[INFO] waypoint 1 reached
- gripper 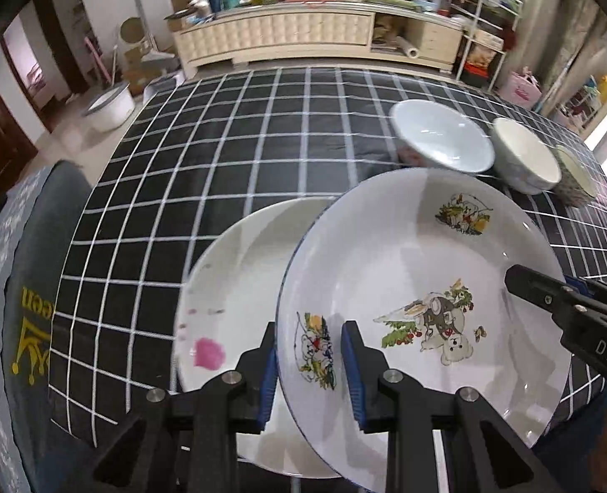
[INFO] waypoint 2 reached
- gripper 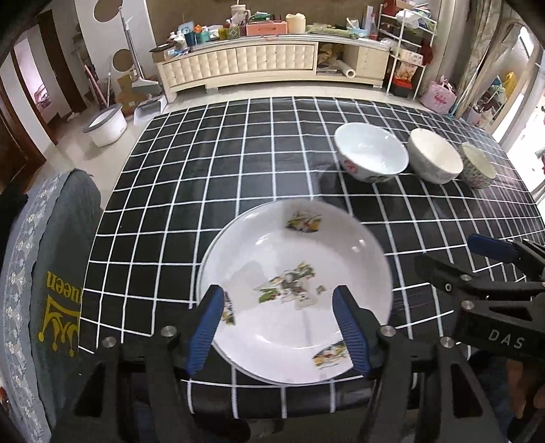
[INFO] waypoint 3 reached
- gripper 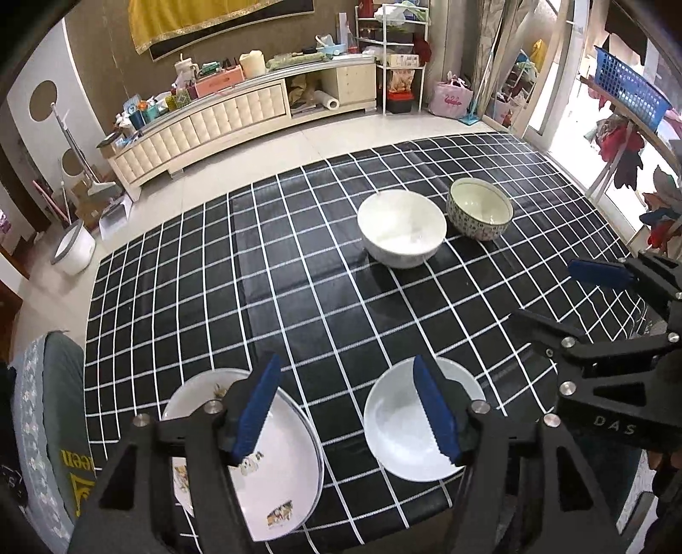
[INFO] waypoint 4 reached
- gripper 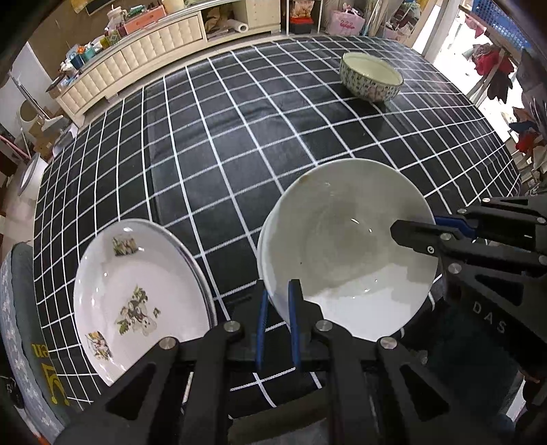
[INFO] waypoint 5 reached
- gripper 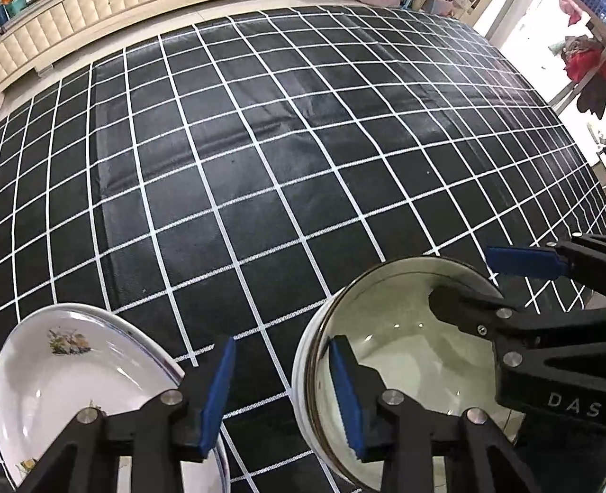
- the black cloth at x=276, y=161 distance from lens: 22.6 centimetres.
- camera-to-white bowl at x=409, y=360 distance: 13.7 centimetres.
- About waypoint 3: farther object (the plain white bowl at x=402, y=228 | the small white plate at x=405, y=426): The plain white bowl.
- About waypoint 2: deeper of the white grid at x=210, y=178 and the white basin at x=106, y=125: The white basin.
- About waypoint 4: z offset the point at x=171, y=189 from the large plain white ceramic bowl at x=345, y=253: 7.3 centimetres.
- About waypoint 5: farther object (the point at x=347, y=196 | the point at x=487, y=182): The point at x=487, y=182.
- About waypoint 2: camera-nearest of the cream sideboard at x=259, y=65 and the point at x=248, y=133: The point at x=248, y=133.
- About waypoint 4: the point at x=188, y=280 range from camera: 14.8 centimetres.
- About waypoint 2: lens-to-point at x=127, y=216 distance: 28.6 centimetres.
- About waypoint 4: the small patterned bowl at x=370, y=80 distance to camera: 20.8 centimetres.
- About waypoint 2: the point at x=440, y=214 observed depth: 26.5 centimetres.
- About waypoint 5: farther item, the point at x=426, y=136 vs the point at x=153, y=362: The point at x=426, y=136.
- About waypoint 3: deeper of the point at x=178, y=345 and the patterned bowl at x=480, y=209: The patterned bowl at x=480, y=209.
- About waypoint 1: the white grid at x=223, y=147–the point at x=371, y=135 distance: 17.5 centimetres.
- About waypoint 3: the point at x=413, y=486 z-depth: 20.1 centimetres.
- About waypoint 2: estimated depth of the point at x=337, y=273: 20.6 centimetres.
